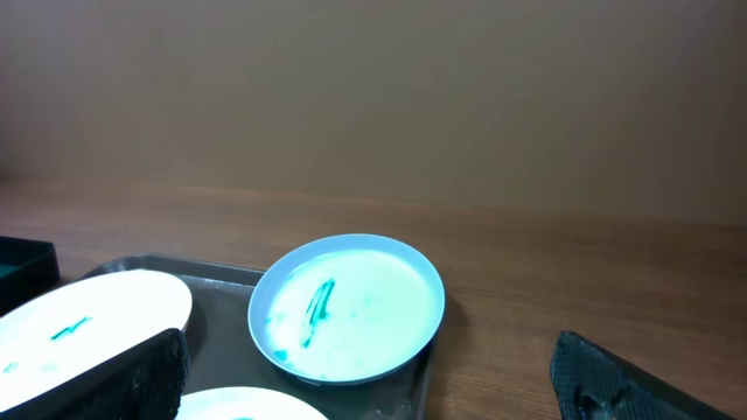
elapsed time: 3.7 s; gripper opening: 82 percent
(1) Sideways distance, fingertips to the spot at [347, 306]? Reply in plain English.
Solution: It comes to 2.4 cm left.
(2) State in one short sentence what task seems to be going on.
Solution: A gripper seems to be about to handle or clear the marked plates on the table.
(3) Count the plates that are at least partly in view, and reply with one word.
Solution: Three
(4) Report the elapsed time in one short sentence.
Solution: The elapsed time is 3.7 s.
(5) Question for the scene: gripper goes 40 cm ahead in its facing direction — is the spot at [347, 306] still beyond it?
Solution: No.
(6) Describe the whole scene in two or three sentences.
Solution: Round white dishes with teal marks sit in and around a dark tray on a brown wooden surface, with a plain wall behind. Two black gripper fingers reach in from the lower part of the view, and part of a dark container shows at the left edge.
